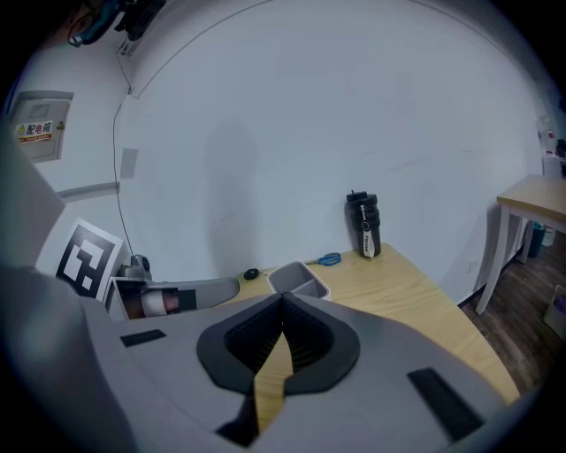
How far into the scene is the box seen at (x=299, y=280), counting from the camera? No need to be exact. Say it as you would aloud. thirty-two centimetres
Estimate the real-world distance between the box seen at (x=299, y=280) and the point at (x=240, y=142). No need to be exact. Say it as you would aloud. forty-eight centimetres
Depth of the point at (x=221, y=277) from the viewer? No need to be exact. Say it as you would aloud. fifty-eight centimetres
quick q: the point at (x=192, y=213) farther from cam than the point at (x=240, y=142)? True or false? true
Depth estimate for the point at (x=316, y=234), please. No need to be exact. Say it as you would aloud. forty-five centimetres
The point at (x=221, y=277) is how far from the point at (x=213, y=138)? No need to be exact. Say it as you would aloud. sixty centimetres
